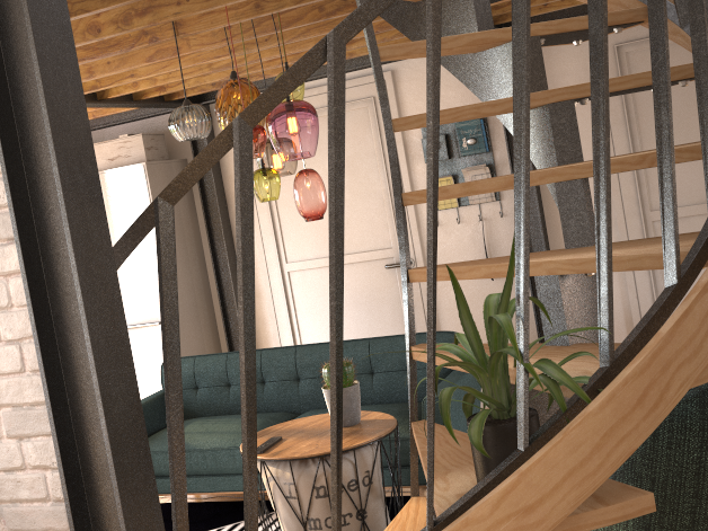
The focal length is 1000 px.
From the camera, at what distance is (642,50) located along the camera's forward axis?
19.9ft

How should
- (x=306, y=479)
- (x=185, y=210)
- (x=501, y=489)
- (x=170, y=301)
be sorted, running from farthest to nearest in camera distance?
(x=185, y=210) > (x=306, y=479) > (x=170, y=301) > (x=501, y=489)

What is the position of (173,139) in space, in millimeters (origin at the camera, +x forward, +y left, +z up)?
(7273, 1334, 931)

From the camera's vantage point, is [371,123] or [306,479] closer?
[306,479]

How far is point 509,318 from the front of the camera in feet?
6.95

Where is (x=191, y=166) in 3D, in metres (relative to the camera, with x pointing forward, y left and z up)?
(2.09, 0.34, 0.21)

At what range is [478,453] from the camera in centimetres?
225

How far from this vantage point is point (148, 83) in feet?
19.0

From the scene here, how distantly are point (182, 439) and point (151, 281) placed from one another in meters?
4.72

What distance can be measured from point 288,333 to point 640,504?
16.8ft

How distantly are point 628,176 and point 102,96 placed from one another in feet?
10.6

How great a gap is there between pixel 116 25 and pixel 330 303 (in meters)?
2.34

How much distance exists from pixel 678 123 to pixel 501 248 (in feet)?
4.28

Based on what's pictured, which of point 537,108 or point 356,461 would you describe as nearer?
point 537,108

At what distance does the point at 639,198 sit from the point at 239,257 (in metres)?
4.55

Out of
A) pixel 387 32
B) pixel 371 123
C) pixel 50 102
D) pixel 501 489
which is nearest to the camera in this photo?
pixel 50 102

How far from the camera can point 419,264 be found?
6.72 metres

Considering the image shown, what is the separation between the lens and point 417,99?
6.60 m

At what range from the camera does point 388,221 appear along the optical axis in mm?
6763

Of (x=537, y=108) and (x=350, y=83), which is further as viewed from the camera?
(x=350, y=83)

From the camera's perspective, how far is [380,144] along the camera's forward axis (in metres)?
6.68

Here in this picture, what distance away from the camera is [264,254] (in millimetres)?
7112

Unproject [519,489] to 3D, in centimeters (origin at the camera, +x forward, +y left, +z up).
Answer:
(203, -33, -45)
